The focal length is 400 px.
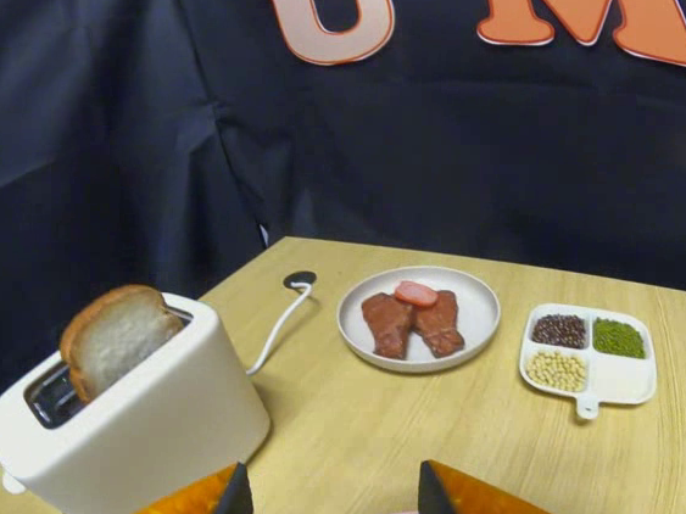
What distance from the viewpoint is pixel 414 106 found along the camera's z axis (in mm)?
680

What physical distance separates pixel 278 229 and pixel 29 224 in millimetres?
633

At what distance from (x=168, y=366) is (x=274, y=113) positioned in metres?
0.810

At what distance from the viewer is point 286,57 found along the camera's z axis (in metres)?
0.784

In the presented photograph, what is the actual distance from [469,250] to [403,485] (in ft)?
1.892

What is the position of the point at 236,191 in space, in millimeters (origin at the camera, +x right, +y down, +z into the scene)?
(-281, -206, 1037)

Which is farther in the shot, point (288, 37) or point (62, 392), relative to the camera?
point (288, 37)

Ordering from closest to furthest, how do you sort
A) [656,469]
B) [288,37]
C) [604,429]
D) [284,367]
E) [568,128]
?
[656,469] → [604,429] → [284,367] → [568,128] → [288,37]

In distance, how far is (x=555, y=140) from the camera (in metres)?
0.550

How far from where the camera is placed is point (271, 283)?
652 millimetres

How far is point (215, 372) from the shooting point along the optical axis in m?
0.277

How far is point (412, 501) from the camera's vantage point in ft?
0.858

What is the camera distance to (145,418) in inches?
8.70

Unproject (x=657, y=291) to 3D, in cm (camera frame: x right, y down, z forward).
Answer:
(45.1, 3.8, 44.2)

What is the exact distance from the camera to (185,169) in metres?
0.939

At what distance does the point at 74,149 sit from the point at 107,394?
31.42 inches

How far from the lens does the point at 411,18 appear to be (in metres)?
0.576

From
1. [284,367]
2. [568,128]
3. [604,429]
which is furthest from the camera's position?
[568,128]

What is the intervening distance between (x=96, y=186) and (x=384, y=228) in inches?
26.77

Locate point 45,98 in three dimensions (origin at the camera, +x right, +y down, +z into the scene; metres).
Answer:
(-0.640, -0.434, 0.629)

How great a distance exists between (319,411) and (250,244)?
783 millimetres

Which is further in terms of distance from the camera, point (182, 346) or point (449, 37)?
point (449, 37)

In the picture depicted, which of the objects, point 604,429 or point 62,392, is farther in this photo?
point 604,429
